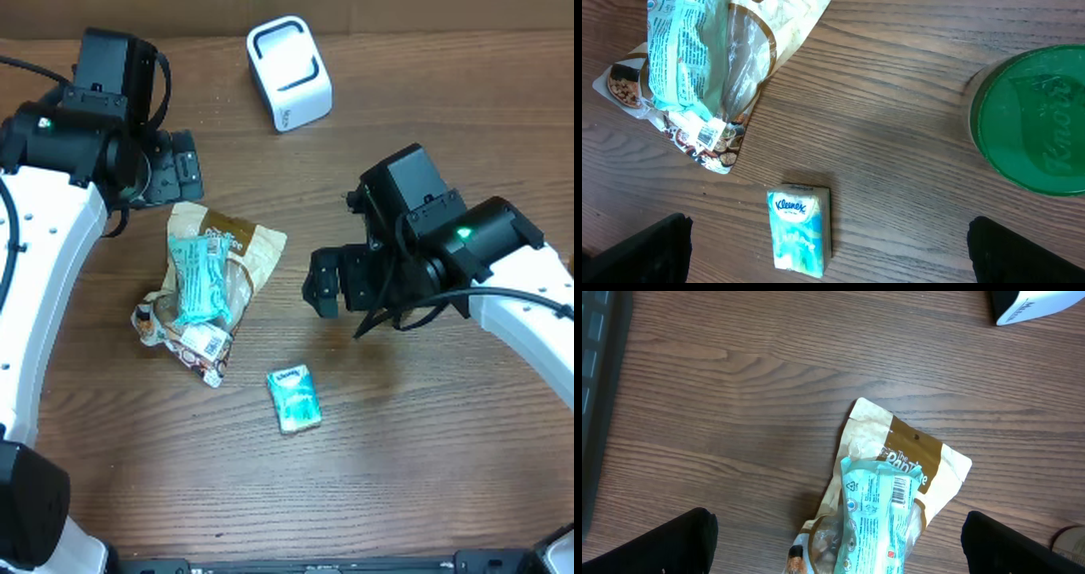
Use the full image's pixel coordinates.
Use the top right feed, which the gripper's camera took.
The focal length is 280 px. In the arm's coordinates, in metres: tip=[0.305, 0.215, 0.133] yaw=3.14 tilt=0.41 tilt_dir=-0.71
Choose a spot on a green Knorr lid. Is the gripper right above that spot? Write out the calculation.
Green Knorr lid: at (1043, 116)
Going straight down, the gripper lands at: (890, 144)
Offset right in the image ≈ 0.075 m
Offset up in the image ≈ 0.036 m
Image right, in the arm's axes = (cos(yaw), sin(yaw)) = (cos(3.14), sin(3.14)) = (-1.000, 0.002)
Image up, in the arm's axes = (-sin(yaw), cos(yaw)) = (-0.002, -1.000)
Move = offset right × image right + offset up × image up = 0.075 × (-1.000, 0.002) + 0.036 × (-0.002, -1.000) = (-0.075, -0.036) m
Goal = tip + move = (0.305, 0.215) + (-0.075, -0.036) = (0.230, 0.179) m
Distance to move = √((-0.075)² + (-0.036)²) = 0.083 m
Lined up (within 0.02 m)? 0.083 ≥ 0.02, so no
